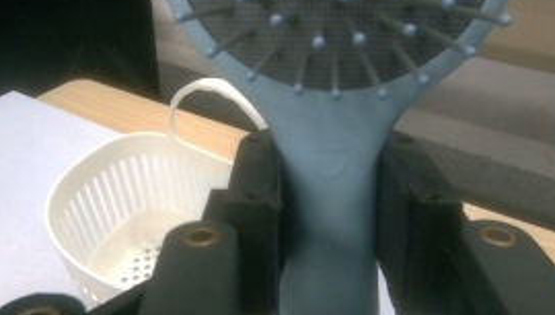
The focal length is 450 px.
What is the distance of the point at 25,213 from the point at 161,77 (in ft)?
6.17

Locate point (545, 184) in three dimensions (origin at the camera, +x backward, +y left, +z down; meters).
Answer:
(-1.531, -0.930, 0.092)

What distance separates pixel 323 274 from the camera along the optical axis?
0.304ft

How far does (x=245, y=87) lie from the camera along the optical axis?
8.6cm

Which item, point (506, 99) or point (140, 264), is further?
point (506, 99)

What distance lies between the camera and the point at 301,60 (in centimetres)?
8.1

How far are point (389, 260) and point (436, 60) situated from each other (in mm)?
39

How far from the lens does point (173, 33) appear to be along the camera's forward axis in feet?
8.43

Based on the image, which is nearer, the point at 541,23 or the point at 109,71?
the point at 541,23

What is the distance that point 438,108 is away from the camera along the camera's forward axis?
1.94 metres

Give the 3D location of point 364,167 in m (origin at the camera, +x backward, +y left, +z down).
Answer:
(-0.089, -0.017, 0.002)

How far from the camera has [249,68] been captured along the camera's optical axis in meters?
0.09

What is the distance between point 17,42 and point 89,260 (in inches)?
48.93

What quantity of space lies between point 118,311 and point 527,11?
164.8 centimetres

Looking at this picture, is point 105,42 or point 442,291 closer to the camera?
point 442,291

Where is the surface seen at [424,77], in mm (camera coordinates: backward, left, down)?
(-77, -26, -14)

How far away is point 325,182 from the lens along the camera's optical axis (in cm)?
8.9

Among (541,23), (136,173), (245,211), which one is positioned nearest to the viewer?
(245,211)

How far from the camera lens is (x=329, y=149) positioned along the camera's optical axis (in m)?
0.09

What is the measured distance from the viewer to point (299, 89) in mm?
81

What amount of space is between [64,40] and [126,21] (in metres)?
0.21

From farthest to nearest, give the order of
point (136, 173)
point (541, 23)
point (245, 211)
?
point (541, 23), point (136, 173), point (245, 211)

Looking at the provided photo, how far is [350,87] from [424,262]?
1.33 inches
